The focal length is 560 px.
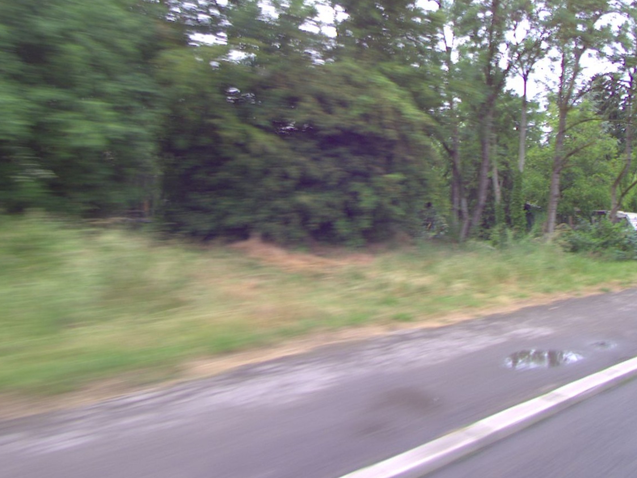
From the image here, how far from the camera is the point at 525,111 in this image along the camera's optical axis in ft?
84.8

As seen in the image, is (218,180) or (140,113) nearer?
(140,113)

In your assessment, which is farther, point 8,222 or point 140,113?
point 140,113

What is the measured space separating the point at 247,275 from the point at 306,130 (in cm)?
343

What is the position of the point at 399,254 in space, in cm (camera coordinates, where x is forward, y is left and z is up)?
(1028, -147, -25)

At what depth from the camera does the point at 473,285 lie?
333 inches

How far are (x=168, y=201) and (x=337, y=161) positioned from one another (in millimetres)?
3368

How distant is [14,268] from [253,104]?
4.79m

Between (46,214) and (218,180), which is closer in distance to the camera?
(46,214)

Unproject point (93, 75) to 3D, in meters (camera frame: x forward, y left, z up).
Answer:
(8.23, 3.32, 2.33)

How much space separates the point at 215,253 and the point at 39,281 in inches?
138

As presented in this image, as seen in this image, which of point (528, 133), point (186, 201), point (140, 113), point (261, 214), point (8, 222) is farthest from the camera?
point (528, 133)

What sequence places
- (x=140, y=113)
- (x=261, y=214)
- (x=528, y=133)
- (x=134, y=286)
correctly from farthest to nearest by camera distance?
(x=528, y=133) → (x=261, y=214) → (x=140, y=113) → (x=134, y=286)

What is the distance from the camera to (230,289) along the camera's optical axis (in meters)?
7.09

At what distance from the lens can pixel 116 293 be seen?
602cm

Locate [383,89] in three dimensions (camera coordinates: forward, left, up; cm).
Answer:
(981, -114, 255)

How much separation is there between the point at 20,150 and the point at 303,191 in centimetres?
458

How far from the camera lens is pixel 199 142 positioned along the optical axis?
10.0m

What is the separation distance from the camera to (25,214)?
8.10 m

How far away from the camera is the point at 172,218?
10280 mm

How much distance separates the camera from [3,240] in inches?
275

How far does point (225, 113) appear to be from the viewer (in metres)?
9.88

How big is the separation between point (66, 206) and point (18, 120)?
134 centimetres
